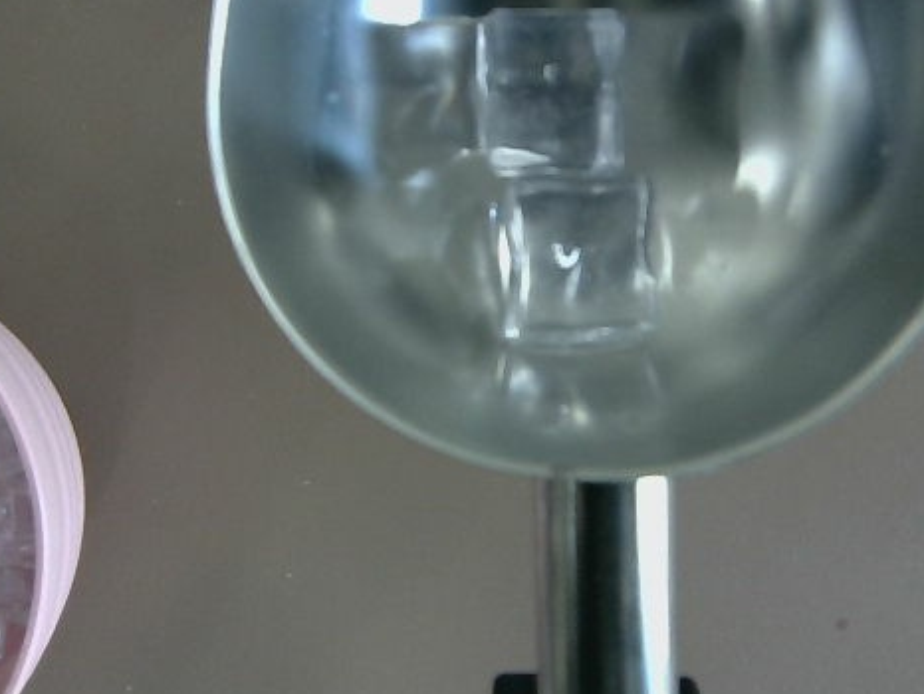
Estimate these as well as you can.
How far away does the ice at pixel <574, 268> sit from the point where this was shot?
approx. 10.4cm
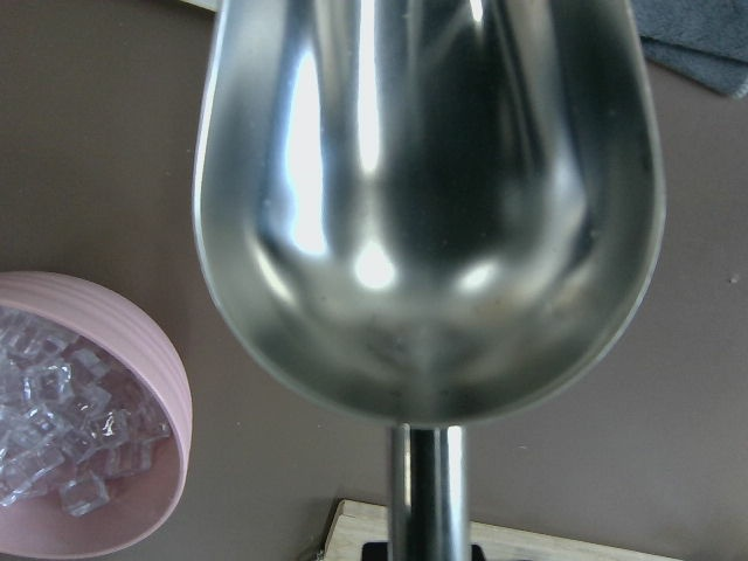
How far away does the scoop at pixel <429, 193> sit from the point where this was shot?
approx. 12.6cm
